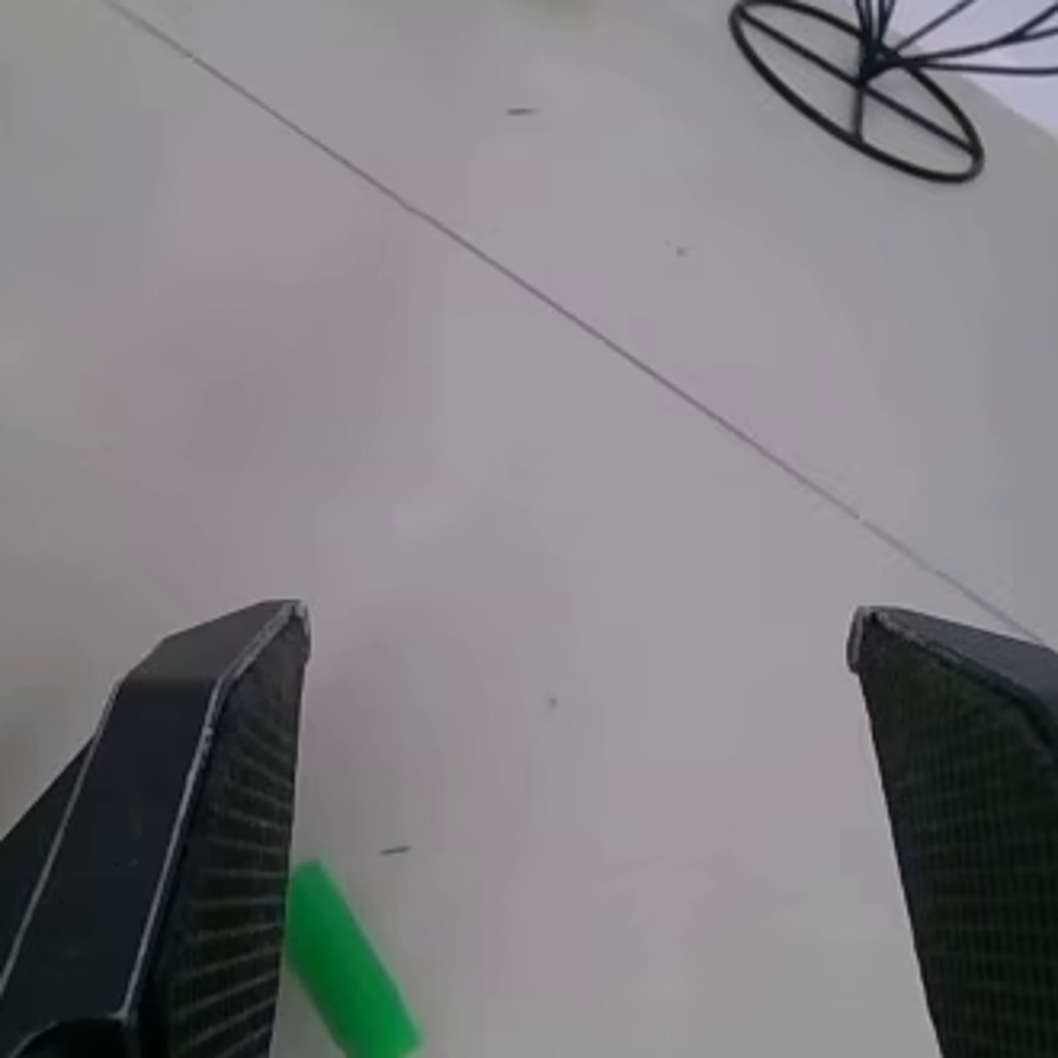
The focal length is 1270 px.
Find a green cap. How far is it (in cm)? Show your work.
Position in the image: (351, 973)
Edge pixels: (302, 985), (374, 943)
Apparent size = √((374 - 302)² + (985 - 943)²) = 83 px
Actual size ≈ 1.2 cm
Depth = focal length × actual size / apparent size = 1270 × 1.2 / 83 = 18.4 cm
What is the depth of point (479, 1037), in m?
0.194
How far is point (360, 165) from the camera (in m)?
0.339
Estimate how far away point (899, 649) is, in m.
0.093
